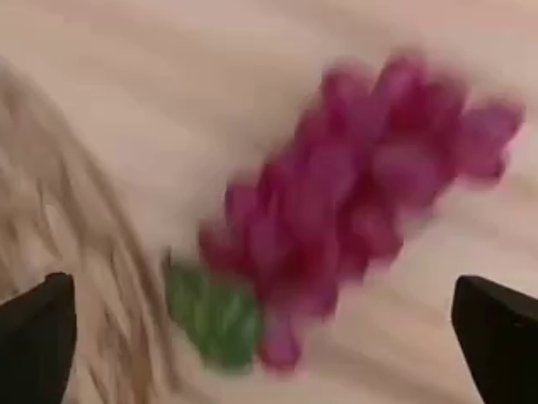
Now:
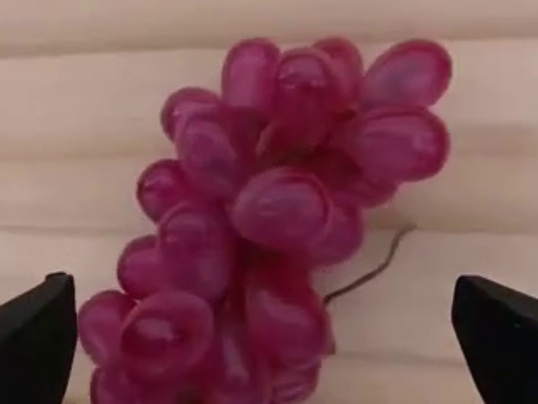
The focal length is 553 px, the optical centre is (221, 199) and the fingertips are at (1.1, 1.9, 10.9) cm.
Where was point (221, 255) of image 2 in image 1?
[348, 185]
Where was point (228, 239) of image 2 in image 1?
[355, 176]
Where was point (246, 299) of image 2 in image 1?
[352, 217]
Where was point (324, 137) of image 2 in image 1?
[439, 135]
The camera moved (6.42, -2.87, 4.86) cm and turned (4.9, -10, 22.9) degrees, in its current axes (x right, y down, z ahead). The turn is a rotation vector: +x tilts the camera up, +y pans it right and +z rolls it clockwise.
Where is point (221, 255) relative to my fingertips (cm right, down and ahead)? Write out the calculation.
Match in image 1: (348, 185)
Lens distortion: small
Without the rotation = (348, 185) rotated by (-4.9, 10, -22.9) degrees = (445, 161)
Shift in x = 445 − 221 = 224 px
Pixels from centre = 445 − 221 = 224 px
Depth = (focal length × move right − pixels from centre × move ahead) / shift = (553 × 6.42 − 224 × 4.86) / 224 = (3550.26 − 1088.64) / 224 = 2461.62 / 224 = 11.0 cm
Right of the camera = (x − centre x) × depth / focal length = (221 − 221) × 11.0 / 553 = 0.0 cm
Down from the camera = (y − centre y) × depth / focal length = (255 − 199) × 11.0 / 553 = 1.1 cm
From the fingertips = (right, down, depth) − fingertips = (0.0, 1.1, 11.0) − (1.1, 1.9, 10.9) = (-1.1, -0.8, 0.1) cm
Between the fingers? yes
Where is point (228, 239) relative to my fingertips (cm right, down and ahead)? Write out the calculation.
Match in image 1: (355, 176)
Lens distortion: small
Without the rotation = (355, 176) rotated by (-4.9, 10, -22.9) degrees = (448, 149)
Shift in x = 448 − 228 = 220 px
Pixels from centre = 448 − 221 = 227 px
Depth = (focal length × move right − pixels from centre × move ahead) / shift = (553 × 6.42 − 227 × 4.86) / 220 = (3550.26 − 1103.22) / 220 = 2447.04 / 220 = 11.1 cm
Right of the camera = (x − centre x) × depth / focal length = (228 − 221) × 11.1 / 553 = 0.1 cm
Down from the camera = (y − centre y) × depth / focal length = (239 − 199) × 11.1 / 553 = 0.8 cm
From the fingertips = (right, down, depth) − fingertips = (0.1, 0.8, 11.1) − (1.1, 1.9, 10.9) = (-1.0, -1.1, 0.2) cm
Between the fingers? maybe
